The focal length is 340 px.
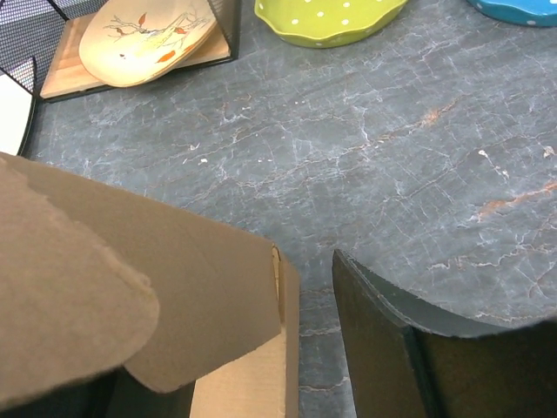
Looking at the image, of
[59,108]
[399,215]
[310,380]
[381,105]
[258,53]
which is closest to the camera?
[310,380]

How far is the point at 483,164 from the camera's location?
28.4 centimetres

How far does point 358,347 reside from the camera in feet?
0.344

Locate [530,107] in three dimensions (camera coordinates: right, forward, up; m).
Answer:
(0.221, 0.293, 0.089)

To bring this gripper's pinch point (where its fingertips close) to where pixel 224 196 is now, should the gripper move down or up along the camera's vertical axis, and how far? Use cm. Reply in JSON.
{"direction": "up", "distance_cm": 3.4}

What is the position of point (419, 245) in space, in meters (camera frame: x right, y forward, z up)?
(0.115, 0.272, -0.028)

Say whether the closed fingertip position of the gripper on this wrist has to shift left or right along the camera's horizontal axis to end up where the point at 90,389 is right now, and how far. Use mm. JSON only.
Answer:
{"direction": "left", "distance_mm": 29}

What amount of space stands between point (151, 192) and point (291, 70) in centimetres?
20.6

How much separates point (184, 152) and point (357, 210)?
200 mm

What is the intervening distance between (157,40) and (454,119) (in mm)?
364

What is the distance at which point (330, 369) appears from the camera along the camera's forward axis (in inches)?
9.99

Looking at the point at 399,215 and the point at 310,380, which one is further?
the point at 399,215

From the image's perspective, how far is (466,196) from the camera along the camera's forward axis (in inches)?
10.93

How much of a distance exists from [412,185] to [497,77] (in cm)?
13.6

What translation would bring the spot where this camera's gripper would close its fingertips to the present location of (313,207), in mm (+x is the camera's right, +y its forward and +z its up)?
(35, 161, 23)

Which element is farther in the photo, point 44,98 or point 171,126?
point 44,98

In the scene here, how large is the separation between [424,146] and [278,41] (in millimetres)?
220

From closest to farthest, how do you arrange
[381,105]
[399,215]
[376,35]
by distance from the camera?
[399,215] < [381,105] < [376,35]

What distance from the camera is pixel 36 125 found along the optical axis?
0.468 metres

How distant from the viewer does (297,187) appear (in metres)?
0.322

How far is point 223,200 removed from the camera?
33.8 cm

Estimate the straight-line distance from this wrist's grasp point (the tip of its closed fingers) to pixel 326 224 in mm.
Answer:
158

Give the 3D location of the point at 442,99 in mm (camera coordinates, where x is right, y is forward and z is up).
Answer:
(156, 318, 104)

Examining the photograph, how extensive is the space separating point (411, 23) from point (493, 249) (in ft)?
0.840

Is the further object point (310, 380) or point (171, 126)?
point (171, 126)

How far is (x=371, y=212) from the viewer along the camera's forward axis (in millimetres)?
294

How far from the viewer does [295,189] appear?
0.322 meters
